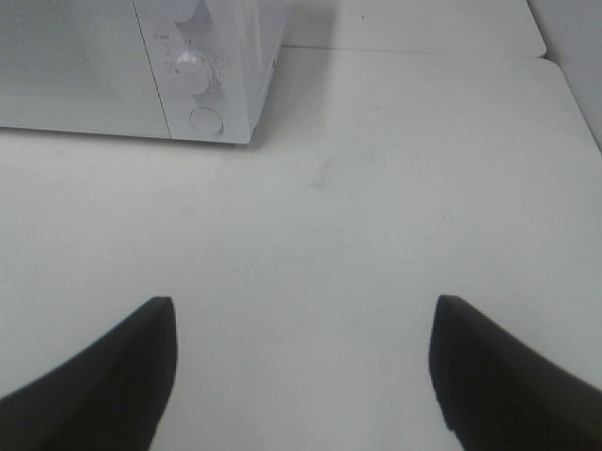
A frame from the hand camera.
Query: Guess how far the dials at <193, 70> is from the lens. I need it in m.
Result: 0.451m.
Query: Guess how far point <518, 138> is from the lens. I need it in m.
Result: 0.549m.
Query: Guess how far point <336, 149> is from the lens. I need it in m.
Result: 0.544m.
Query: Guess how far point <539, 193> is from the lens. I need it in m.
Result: 0.489m.
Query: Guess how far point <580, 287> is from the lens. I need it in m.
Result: 0.412m.
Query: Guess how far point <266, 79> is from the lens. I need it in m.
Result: 0.589m.
